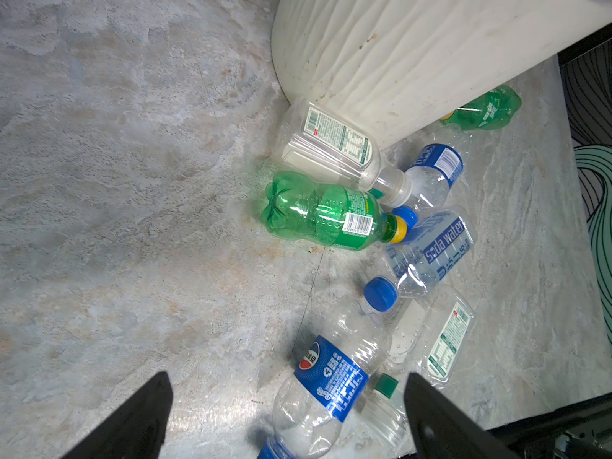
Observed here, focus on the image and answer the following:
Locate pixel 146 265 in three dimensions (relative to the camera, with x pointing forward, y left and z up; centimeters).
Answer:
(21.6, 14.1, -3.0)

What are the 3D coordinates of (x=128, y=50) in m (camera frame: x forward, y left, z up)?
(0.239, 0.171, 0.160)

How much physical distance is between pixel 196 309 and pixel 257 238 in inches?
3.38

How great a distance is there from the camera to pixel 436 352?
26.8 cm

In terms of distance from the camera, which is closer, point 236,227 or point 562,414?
point 236,227

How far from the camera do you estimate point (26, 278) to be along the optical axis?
0.587 ft

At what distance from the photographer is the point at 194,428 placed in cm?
21.1

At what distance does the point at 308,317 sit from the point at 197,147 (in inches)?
7.88

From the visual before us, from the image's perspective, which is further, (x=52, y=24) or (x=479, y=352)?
(x=479, y=352)

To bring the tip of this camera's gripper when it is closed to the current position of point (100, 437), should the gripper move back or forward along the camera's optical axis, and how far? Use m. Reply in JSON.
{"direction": "back", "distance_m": 0.034}

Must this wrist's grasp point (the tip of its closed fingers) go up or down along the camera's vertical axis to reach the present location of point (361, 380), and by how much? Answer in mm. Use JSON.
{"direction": "down", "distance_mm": 70}

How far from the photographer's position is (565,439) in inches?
16.34

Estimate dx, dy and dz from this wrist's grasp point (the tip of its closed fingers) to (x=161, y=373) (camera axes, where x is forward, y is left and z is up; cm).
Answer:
(-0.1, 4.6, 0.3)

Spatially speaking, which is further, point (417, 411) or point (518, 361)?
point (518, 361)

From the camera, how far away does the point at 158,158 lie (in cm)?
23.5

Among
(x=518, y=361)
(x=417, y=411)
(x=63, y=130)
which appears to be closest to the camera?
(x=417, y=411)

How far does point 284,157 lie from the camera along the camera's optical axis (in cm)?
26.7

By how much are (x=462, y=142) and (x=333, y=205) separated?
0.329 metres

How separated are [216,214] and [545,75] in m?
0.786

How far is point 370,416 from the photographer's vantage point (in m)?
0.256

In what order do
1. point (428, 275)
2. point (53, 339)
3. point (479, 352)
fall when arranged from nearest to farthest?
point (53, 339) < point (428, 275) < point (479, 352)

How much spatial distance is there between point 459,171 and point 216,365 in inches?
13.77

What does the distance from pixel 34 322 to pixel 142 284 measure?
75 millimetres

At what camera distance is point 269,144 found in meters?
0.291

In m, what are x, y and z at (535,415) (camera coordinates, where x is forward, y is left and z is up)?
(0.414, -0.351, -0.267)

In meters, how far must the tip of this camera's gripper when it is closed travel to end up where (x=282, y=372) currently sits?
0.182

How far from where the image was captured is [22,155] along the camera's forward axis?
19.0 centimetres
